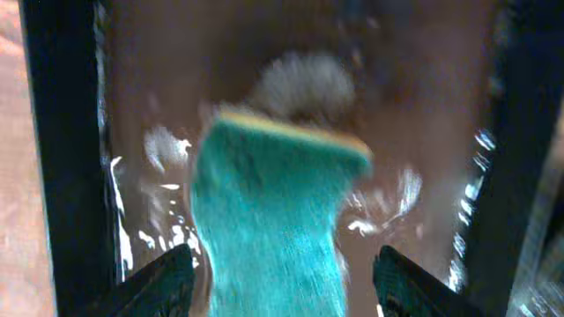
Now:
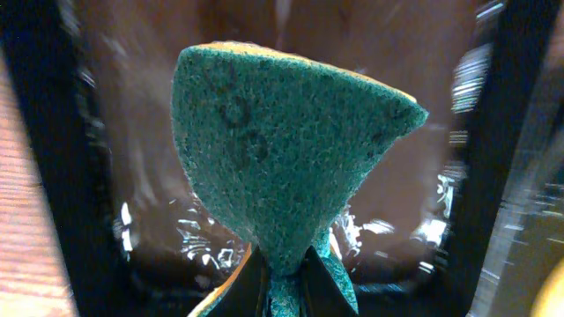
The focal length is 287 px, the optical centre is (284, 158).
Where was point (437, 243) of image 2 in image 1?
out of view
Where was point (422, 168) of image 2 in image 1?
[427, 262]
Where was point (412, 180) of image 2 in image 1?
hidden
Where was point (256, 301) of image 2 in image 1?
on the gripper
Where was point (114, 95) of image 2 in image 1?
[134, 180]
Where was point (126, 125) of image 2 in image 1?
[142, 208]
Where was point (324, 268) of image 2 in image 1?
on the gripper
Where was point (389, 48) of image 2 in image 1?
[395, 151]
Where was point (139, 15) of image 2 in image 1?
[167, 112]
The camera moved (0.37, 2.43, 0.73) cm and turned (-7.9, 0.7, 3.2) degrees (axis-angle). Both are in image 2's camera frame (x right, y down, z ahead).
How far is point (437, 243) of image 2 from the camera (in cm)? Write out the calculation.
Match in image 1: out of view, so can't triangulate
Estimated depth ≈ 16.3 cm
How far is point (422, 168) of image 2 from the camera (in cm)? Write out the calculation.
Match in image 1: (427, 262)
Lens distortion: small
With the camera's turn undone = (427, 262) rotated by (7.9, -0.7, -3.2) degrees = (422, 211)
Disparity in y = 211 - 168 = 43 px
Pixels from centre = 211 - 158 = 53 px
Depth = (focal length × move down - pixels from centre × move ahead) / disparity = (287 × 2.43 - 53 × 0.73) / 43 = (697.41 - 38.69) / 43 = 658.72 / 43 = 15.3 cm
